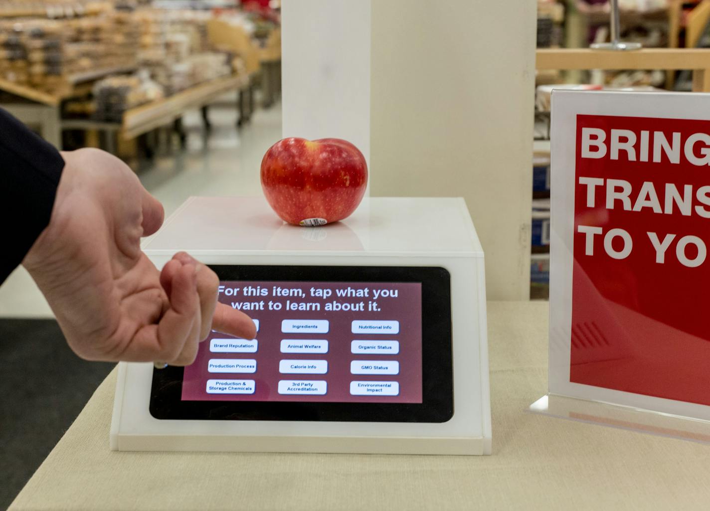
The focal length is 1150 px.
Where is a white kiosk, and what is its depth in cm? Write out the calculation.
Pixel: (324, 336)
Endpoints: (119, 370), (483, 308)
Size in pixels = sqrt((483 - 119)**2 + (370 - 308)**2) = 369 px
Real size ~ 23.7 cm
Depth = focal length * real size / size in pixels = 1150 * 23.7 / 369 = 73.9 cm
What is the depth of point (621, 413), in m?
0.765
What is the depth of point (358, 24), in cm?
96.3
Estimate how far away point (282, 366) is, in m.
0.736
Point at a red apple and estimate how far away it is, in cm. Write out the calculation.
Pixel: (313, 179)
Endpoints: (261, 179), (366, 180)
Size in pixels = sqrt((366 - 261)**2 + (180 - 179)**2) = 105 px
Real size ~ 7.4 cm
Depth = focal length * real size / size in pixels = 1150 * 7.4 / 105 = 81.0 cm
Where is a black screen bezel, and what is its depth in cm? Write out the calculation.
Pixel: (334, 412)
Endpoints: (151, 395), (449, 331)
Size in pixels = sqrt((449 - 151)**2 + (395 - 331)**2) = 305 px
Real size ~ 19.5 cm
Depth = focal length * real size / size in pixels = 1150 * 19.5 / 305 = 73.5 cm
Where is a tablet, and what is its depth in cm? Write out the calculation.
Pixel: (322, 348)
Endpoints: (154, 373), (450, 328)
Size in pixels = sqrt((450 - 154)**2 + (373 - 328)**2) = 299 px
Real size ~ 19.2 cm
Depth = focal length * real size / size in pixels = 1150 * 19.2 / 299 = 73.8 cm
